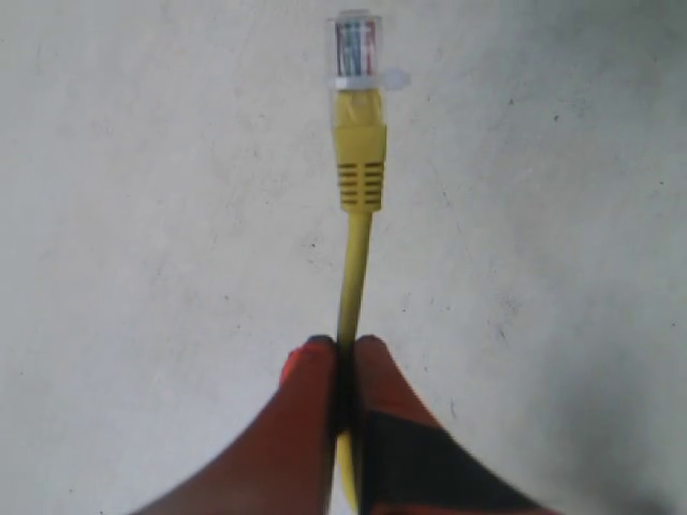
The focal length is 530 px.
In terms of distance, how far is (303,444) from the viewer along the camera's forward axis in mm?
74

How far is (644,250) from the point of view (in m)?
0.207

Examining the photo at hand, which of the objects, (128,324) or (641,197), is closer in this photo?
(641,197)

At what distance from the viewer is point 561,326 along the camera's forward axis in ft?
0.703

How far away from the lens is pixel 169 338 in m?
0.249

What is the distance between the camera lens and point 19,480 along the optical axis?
26.8 centimetres

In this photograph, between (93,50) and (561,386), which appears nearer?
(561,386)

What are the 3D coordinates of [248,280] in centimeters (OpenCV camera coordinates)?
(-4.3, 2.1, 24.1)

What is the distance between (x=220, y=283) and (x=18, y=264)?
107mm

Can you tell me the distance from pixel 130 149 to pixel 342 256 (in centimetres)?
11.3

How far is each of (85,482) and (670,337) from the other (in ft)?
0.887

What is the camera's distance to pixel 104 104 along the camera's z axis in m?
0.253

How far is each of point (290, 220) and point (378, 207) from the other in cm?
13.1

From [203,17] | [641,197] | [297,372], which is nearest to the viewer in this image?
[297,372]

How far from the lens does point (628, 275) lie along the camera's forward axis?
20.9 centimetres

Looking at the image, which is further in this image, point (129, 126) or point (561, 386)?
point (129, 126)

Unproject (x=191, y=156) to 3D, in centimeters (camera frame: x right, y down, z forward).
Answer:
(-6.9, -3.6, 24.4)

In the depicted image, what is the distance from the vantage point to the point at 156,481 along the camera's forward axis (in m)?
0.253

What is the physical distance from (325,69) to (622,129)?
12.2 centimetres

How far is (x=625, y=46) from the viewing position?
0.206 meters

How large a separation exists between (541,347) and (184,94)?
7.52 inches

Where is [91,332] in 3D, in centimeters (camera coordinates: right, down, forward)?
(-12.1, 4.7, 25.7)

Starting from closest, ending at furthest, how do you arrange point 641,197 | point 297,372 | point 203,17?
1. point 297,372
2. point 641,197
3. point 203,17
